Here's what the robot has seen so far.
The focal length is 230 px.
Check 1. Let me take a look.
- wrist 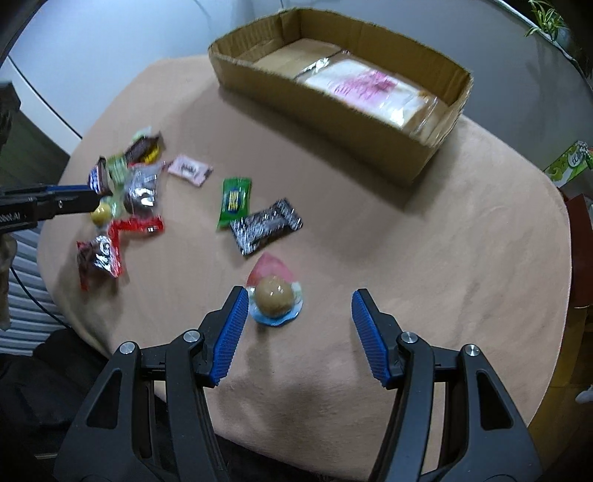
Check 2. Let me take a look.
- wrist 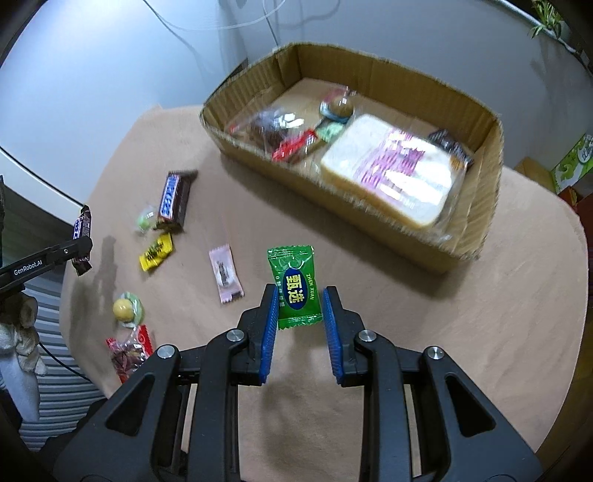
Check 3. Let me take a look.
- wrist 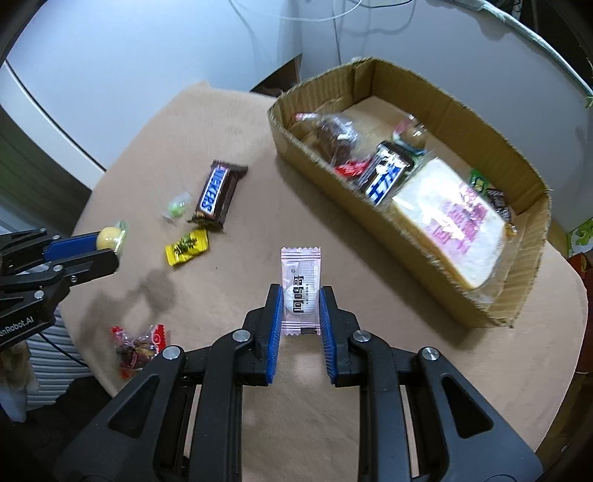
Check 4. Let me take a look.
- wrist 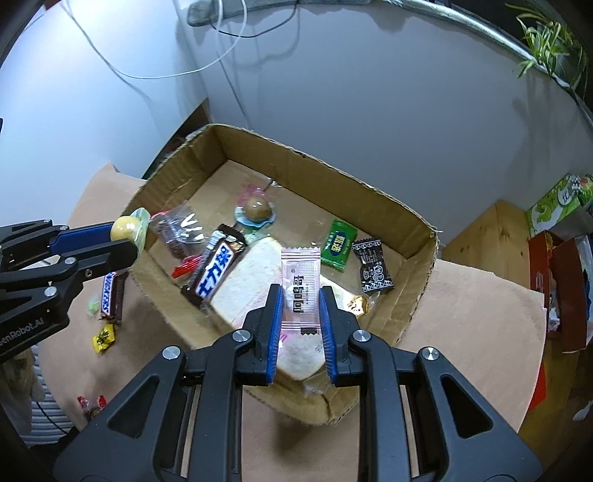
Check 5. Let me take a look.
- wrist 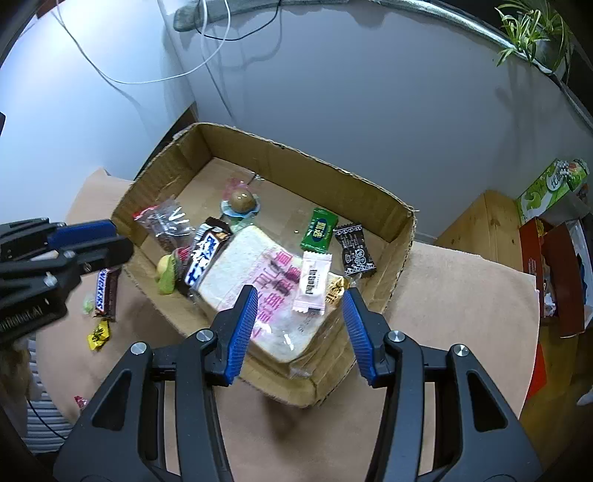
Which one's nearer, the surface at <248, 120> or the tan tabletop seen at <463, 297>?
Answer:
the tan tabletop seen at <463, 297>
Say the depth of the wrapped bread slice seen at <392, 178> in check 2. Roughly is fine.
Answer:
153mm
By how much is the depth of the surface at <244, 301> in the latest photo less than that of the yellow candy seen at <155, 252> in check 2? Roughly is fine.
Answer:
102mm
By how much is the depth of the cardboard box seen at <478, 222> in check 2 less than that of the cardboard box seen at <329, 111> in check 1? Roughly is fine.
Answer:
27mm
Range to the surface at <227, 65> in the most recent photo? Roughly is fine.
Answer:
452mm
